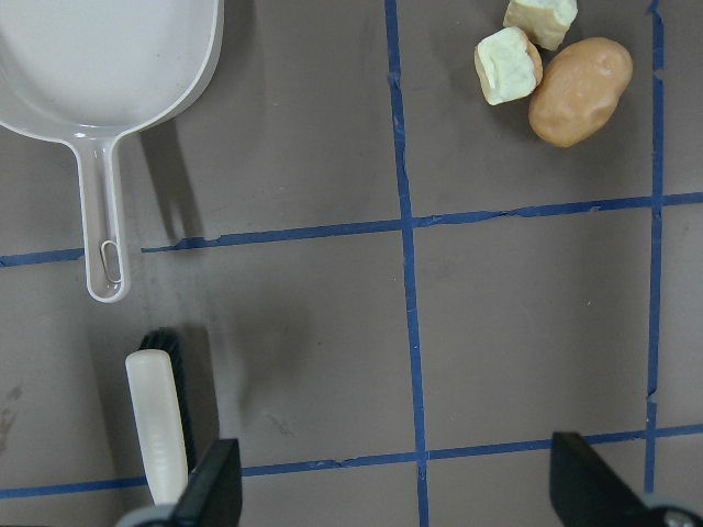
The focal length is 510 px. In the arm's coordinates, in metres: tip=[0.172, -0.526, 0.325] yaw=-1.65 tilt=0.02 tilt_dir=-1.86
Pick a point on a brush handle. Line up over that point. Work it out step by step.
Brush handle: pixel (149, 373)
Spot straight below the gripper: (360, 284)
Error right in the picture ≈ -0.185 m
Error up in the picture ≈ -0.065 m
Picture right, in the arm's axes = (cos(yaw), sin(yaw)) = (cos(-1.65), sin(-1.65)) = (-0.079, -0.997)
Picture up, in the arm's axes = (-sin(yaw), cos(yaw)) = (0.997, -0.079)
Move = error right × picture right + error up × picture up = -0.185 × (-0.079, -0.997) + (-0.065) × (0.997, -0.079) = (-0.050, 0.190) m
New position = tip + move = (0.172, -0.526) + (-0.050, 0.190) = (0.122, -0.336) m
Distance to move = √((-0.050)² + 0.190²) = 0.196 m
Lined up before the move (within 0.02 m)? 0.196 ≥ 0.02, so no
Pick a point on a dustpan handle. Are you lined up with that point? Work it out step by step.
Dustpan handle: pixel (96, 154)
Spot straight below the gripper: (360, 284)
Error right in the picture ≈ -0.209 m
Error up in the picture ≈ 0.121 m
Picture right, in the arm's axes = (cos(yaw), sin(yaw)) = (cos(-1.65), sin(-1.65)) = (-0.079, -0.997)
Picture up, in the arm's axes = (-sin(yaw), cos(yaw)) = (0.997, -0.079)
Move = error right × picture right + error up × picture up = -0.209 × (-0.079, -0.997) + 0.121 × (0.997, -0.079) = (0.137, 0.199) m
New position = tip + move = (0.172, -0.526) + (0.137, 0.199) = (0.309, -0.327) m
Distance to move = √(0.137² + 0.199²) = 0.242 m
Lined up (within 0.02 m)? 0.242 ≥ 0.02, so no
